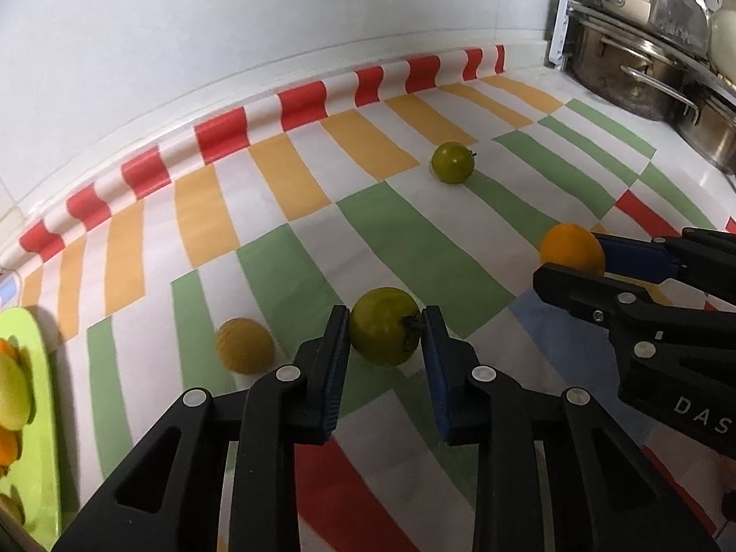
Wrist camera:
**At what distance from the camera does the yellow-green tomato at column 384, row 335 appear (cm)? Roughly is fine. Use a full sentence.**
In this image, the depth of the yellow-green tomato at column 384, row 335 is roughly 11cm.

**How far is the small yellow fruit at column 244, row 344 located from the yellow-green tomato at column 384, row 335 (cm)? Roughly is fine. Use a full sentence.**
From the small yellow fruit at column 244, row 344 to the yellow-green tomato at column 384, row 335 it is 6cm.

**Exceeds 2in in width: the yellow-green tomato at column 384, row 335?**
no

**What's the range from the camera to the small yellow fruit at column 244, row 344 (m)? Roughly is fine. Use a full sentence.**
In this image, the depth of the small yellow fruit at column 244, row 344 is roughly 0.12m.

